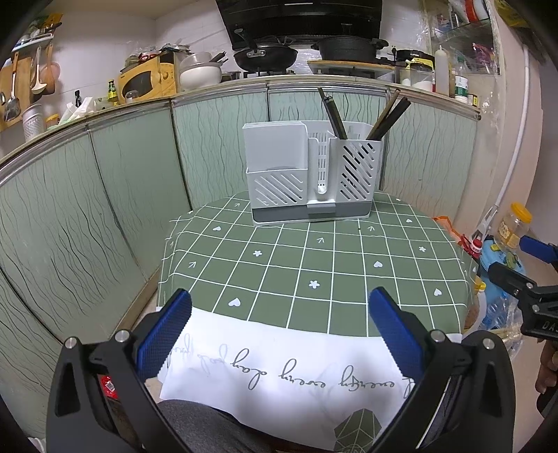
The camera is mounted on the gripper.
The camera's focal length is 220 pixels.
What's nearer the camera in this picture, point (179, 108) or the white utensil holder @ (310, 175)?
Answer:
the white utensil holder @ (310, 175)
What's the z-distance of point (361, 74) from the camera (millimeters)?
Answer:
799 mm
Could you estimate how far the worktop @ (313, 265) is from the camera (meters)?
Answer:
0.317 m
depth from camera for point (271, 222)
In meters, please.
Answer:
0.406 m
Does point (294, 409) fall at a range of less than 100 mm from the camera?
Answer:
nope
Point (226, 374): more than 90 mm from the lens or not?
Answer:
yep
